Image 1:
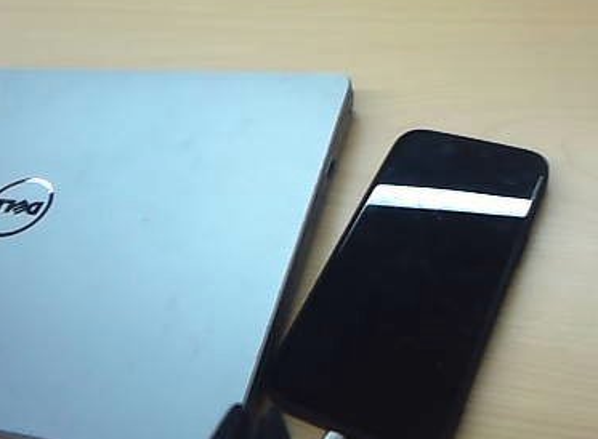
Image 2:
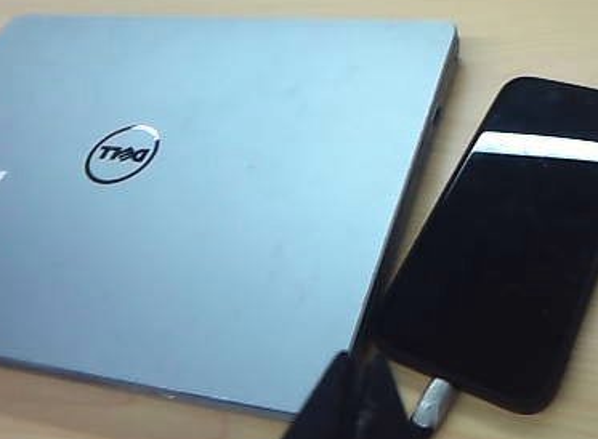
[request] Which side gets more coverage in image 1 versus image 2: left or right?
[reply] Right
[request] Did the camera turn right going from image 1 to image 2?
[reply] No
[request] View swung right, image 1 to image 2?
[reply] No
